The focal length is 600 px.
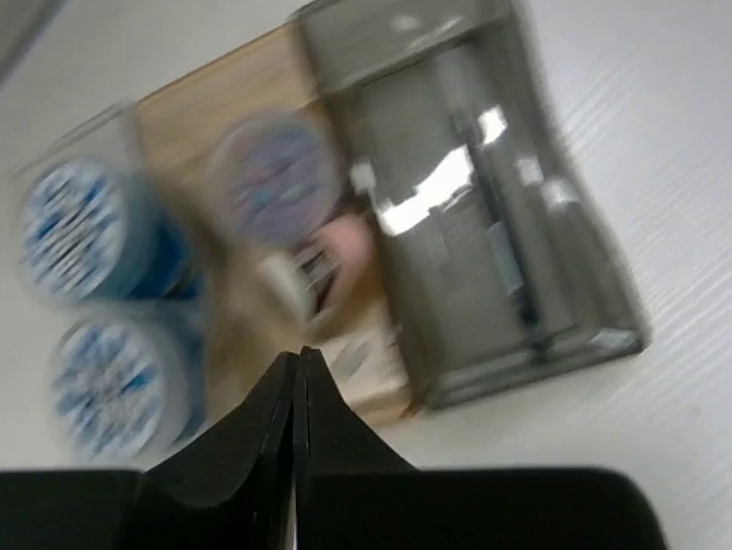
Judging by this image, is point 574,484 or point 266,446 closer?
point 574,484

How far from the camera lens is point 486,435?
0.888 ft

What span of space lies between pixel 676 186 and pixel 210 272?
20.0 centimetres

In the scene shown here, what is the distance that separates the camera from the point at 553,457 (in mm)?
263

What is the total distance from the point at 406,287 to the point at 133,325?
4.80 inches

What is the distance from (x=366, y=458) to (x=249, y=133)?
194 mm

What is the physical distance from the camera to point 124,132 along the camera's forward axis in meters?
0.250

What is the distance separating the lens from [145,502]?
0.112 feet

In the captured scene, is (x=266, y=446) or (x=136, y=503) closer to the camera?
(x=136, y=503)

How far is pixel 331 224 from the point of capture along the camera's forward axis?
0.790 ft

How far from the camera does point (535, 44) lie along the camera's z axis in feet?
0.898

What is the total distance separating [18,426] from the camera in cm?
33.9

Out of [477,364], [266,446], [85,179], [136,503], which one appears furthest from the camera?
[477,364]

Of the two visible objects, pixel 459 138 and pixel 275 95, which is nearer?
pixel 275 95

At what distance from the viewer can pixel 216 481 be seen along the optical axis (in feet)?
0.231

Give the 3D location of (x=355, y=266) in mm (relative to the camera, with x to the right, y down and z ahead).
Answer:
(-5, -3, 239)

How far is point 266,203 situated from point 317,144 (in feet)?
0.105

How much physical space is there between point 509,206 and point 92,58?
0.251 metres

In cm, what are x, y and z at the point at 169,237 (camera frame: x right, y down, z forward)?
(-8.7, -1.6, 25.8)

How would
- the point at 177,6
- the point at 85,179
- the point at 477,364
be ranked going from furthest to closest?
the point at 177,6, the point at 477,364, the point at 85,179

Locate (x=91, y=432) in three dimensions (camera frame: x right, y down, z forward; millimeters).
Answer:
(-114, 66, 239)

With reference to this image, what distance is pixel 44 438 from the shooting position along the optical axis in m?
0.333

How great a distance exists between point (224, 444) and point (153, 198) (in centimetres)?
19.0
